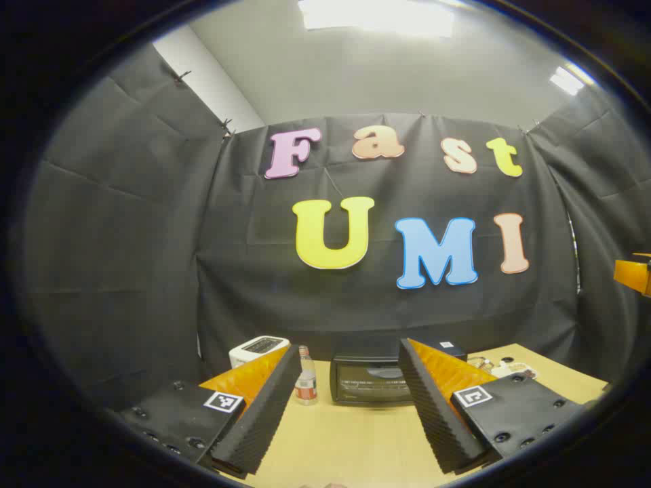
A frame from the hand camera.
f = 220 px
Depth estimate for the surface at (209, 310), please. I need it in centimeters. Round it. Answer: Looks like 90 cm.
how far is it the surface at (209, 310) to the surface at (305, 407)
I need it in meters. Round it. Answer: Roughly 0.69 m.
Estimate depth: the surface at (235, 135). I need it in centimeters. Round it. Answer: 115 cm.
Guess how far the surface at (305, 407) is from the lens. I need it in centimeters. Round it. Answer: Close to 46 cm.
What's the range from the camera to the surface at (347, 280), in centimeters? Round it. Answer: The depth is 85 cm.
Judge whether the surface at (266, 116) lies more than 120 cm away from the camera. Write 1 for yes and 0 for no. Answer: 1
